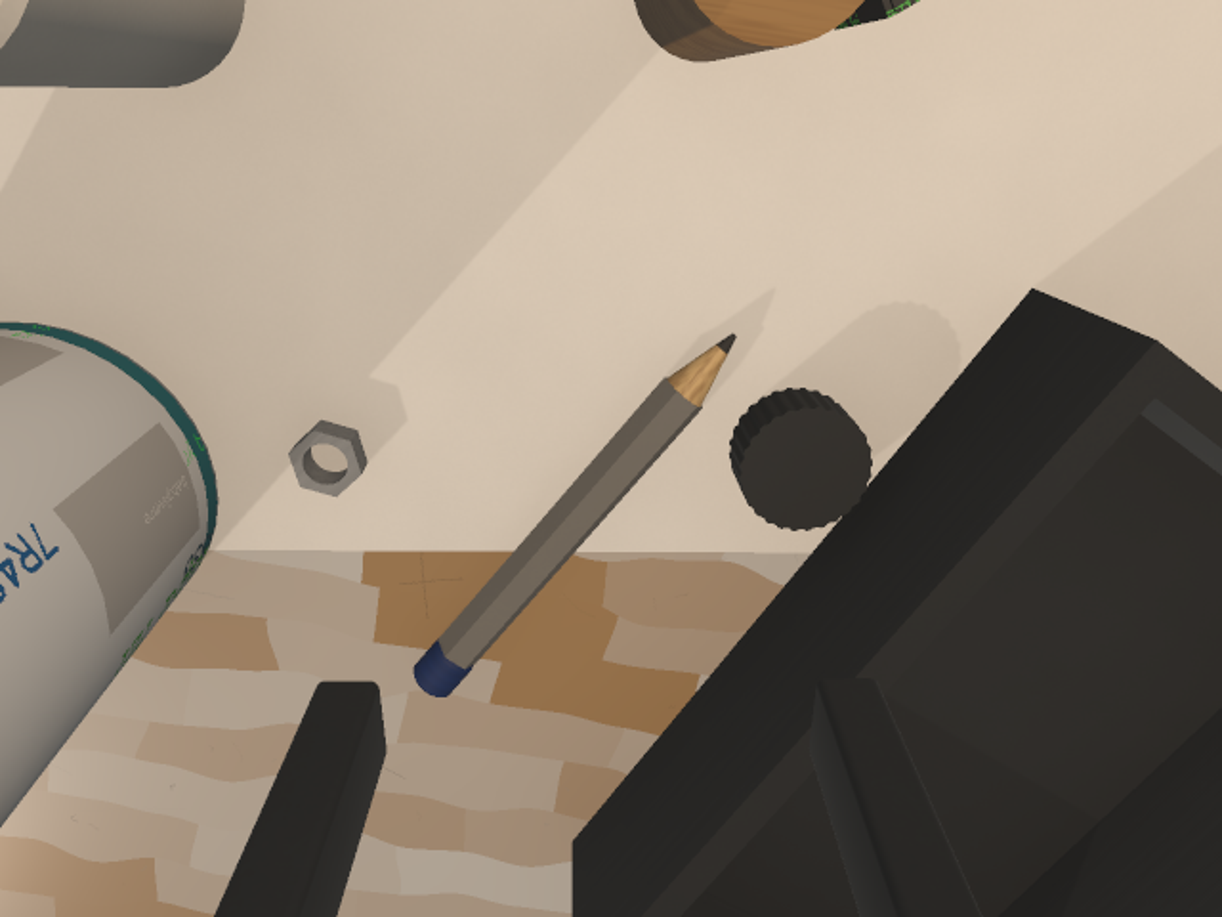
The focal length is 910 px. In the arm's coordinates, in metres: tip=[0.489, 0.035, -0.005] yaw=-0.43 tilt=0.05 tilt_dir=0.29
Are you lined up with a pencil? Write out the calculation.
Pencil: at (569, 522)
Spot straight below the gripper: (585, 474)
Error right in the picture ≈ -0.003 m
Error up in the picture ≈ -0.009 m
Picture right, in the arm's axes = (cos(yaw), sin(yaw)) = (cos(-0.43), sin(-0.43)) = (0.909, -0.417)
Picture up, in the arm's axes = (-sin(yaw), cos(yaw)) = (0.417, 0.909)
Move = error right * picture right + error up * picture up = -0.003 * (0.909, -0.417) + (-0.009) * (0.417, 0.909) = (-0.006, -0.007) m
Target = tip + move = (0.489, 0.035) + (-0.006, -0.007) = (0.483, 0.028) m
Distance to move = sqrt((-0.006)^2 + (-0.007)^2) = 0.009 m
Lined up (within 0.02 m)? 0.009 < 0.02, so yes
